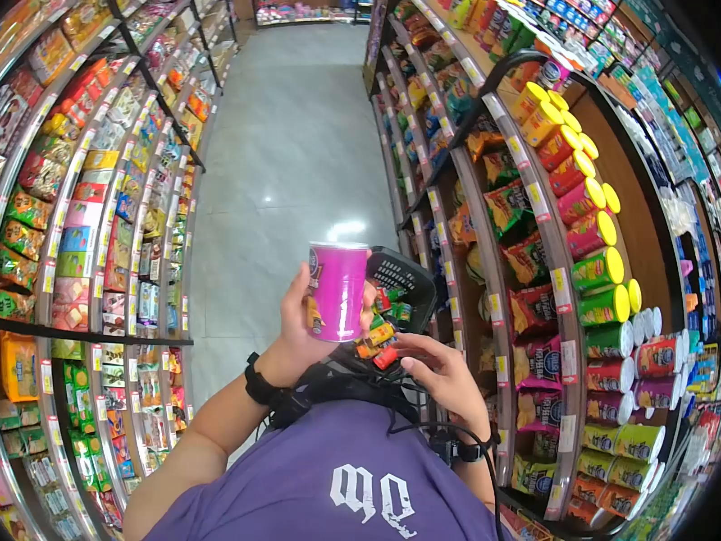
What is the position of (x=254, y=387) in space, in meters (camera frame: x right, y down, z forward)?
(-0.146, 0.166, 0.344)

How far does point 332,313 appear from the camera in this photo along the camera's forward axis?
0.30 meters

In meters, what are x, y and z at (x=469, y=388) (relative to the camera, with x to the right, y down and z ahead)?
(0.153, 0.162, 0.339)

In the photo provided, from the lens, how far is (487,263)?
2.628 feet

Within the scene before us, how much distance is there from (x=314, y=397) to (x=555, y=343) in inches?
23.55

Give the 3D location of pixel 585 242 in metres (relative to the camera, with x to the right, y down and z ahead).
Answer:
(0.483, -0.060, 0.446)

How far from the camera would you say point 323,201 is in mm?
1889

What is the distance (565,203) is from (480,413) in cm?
48.9

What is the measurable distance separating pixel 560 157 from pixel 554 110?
130 mm

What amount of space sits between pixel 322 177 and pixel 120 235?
4.426ft

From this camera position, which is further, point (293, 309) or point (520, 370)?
point (520, 370)

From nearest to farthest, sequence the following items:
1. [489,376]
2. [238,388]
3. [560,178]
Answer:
[238,388], [560,178], [489,376]

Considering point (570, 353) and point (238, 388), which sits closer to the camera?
point (238, 388)

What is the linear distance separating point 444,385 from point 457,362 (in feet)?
0.12

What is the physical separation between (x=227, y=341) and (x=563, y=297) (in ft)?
4.92

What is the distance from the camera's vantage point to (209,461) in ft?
0.80

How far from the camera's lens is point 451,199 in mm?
1126

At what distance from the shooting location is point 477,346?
3.253 feet

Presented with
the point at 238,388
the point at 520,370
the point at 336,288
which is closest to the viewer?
the point at 336,288

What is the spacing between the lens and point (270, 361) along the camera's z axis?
345 mm

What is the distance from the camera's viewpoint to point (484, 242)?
81.8 cm

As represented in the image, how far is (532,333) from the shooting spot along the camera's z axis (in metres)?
0.67
